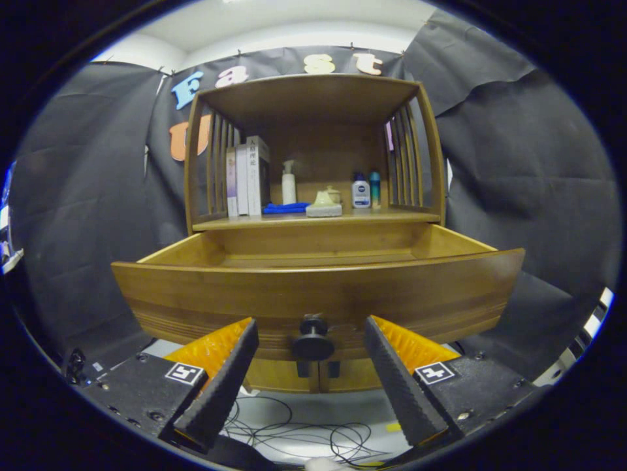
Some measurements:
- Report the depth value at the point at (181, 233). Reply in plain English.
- Around 102.3 cm.
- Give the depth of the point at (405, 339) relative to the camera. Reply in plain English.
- Around 10.2 cm.
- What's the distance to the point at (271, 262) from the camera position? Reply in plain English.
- 46.5 cm from the camera.
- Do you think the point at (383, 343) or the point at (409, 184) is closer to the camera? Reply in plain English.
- Pretty sure it's the point at (383, 343).
